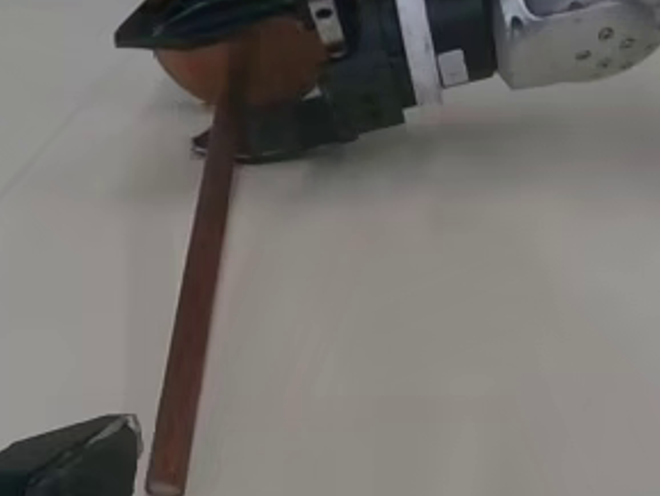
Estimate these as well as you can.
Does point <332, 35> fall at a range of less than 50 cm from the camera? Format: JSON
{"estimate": true}
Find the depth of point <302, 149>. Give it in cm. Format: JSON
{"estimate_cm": 39.4}
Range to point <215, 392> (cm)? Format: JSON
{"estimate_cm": 29.3}
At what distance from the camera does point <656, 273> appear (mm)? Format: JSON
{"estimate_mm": 328}
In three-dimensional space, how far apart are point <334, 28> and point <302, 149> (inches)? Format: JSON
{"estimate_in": 2.4}
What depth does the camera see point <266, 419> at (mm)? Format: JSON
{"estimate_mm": 282}
